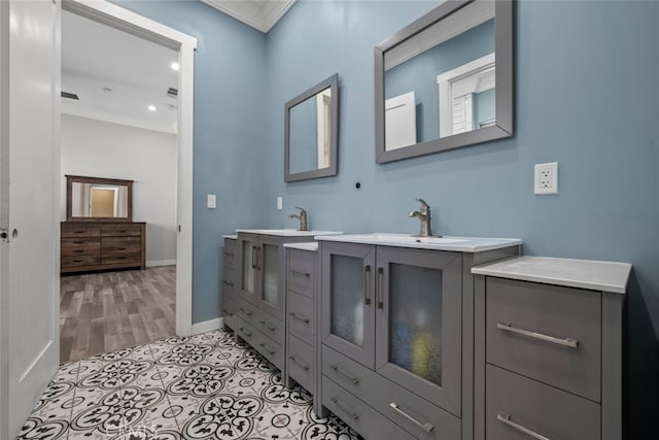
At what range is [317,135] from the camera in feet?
7.15

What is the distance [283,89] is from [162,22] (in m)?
1.06

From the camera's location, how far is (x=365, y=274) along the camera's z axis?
1161 mm

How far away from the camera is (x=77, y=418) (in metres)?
1.35

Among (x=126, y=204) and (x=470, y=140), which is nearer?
(x=470, y=140)

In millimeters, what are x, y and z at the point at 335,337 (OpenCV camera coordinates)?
(26, 544, 1308)

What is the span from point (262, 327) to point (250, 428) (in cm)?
62

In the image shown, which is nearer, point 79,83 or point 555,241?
point 555,241

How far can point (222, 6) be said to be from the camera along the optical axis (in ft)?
8.30

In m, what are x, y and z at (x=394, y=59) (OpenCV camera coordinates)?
(0.37, -0.92, 1.62)

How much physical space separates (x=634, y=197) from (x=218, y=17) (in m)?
3.12

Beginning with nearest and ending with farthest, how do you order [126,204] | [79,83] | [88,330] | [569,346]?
[569,346], [88,330], [79,83], [126,204]

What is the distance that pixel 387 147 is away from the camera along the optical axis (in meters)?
1.65

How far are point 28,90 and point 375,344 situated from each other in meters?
2.01

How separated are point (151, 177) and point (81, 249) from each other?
5.76 feet

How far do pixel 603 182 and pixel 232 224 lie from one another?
8.21ft

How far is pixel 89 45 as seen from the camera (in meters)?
3.11

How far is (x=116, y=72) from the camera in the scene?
3.69 m

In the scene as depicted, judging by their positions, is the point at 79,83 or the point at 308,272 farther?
the point at 79,83

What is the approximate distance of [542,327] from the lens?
2.36 feet

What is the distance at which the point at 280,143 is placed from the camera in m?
2.61

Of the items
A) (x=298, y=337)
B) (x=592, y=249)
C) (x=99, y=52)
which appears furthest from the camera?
(x=99, y=52)

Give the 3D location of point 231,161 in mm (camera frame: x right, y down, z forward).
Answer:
(-916, -547, 2631)
